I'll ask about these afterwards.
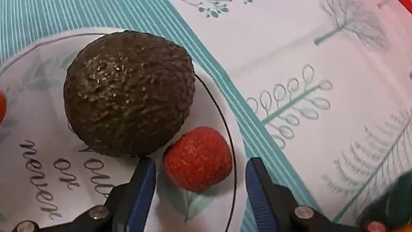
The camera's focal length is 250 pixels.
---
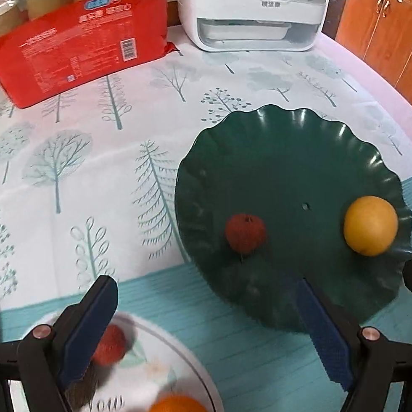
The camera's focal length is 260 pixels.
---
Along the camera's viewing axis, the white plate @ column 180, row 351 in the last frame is 18 cm out.
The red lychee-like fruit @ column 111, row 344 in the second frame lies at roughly 16 cm from the camera.
